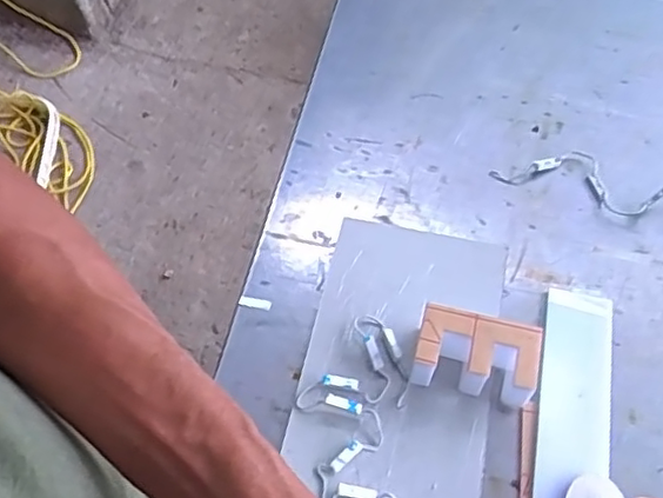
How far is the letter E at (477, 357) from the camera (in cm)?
49.9
